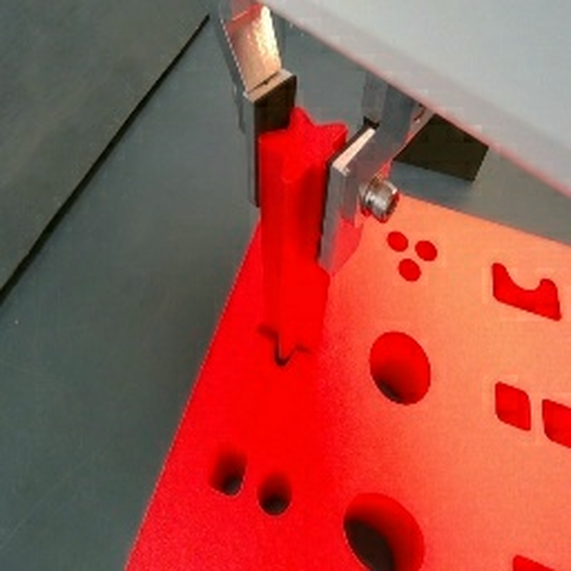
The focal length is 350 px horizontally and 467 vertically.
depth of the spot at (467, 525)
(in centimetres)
16.4

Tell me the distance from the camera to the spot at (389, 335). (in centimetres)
21.4

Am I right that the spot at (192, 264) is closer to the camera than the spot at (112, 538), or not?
no

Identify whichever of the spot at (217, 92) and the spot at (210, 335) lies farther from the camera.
spot at (217, 92)

